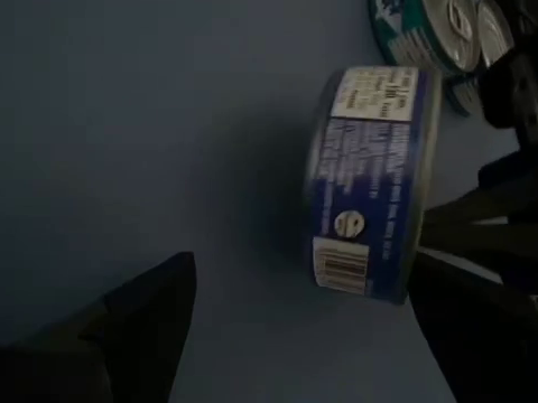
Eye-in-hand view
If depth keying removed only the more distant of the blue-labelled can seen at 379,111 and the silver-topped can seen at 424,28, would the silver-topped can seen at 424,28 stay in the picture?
no
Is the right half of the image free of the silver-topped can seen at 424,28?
no
